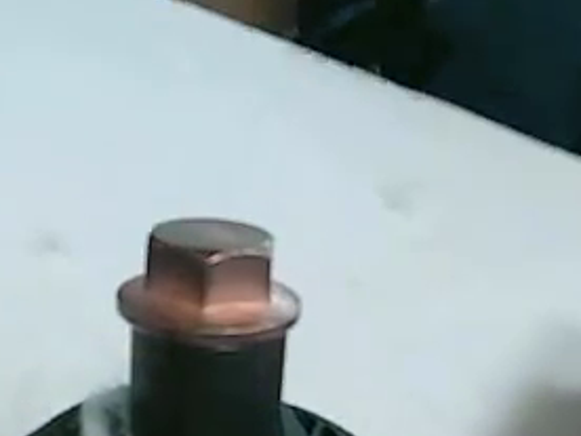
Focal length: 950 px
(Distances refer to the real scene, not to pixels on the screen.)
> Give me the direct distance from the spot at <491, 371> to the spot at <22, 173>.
about 0.182 metres
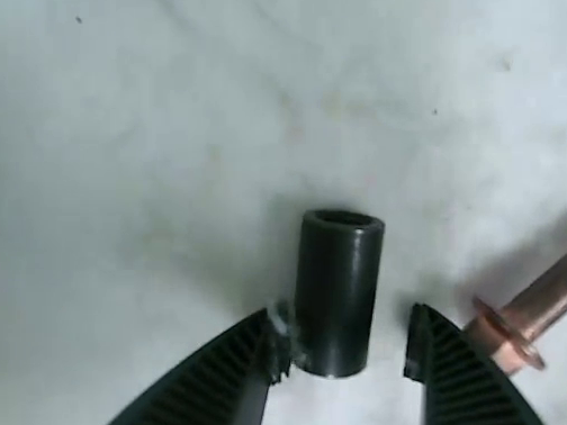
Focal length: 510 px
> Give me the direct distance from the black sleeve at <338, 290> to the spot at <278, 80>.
about 0.046 metres
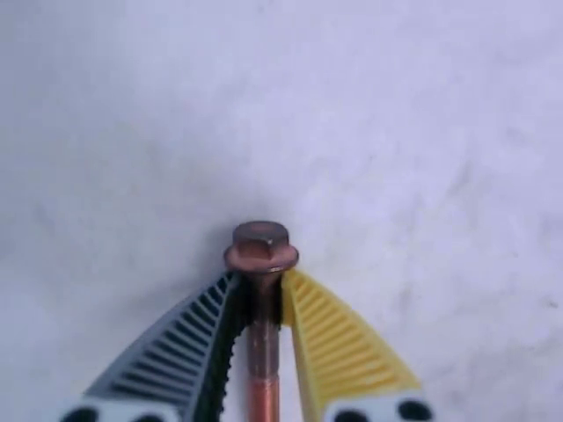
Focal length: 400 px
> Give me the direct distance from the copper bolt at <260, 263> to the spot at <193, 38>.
about 0.062 metres
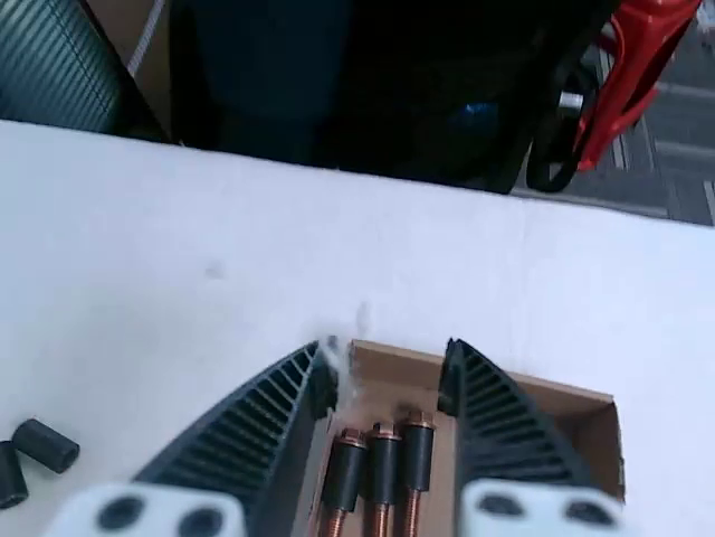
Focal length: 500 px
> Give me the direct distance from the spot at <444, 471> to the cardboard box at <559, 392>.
about 0.078 metres
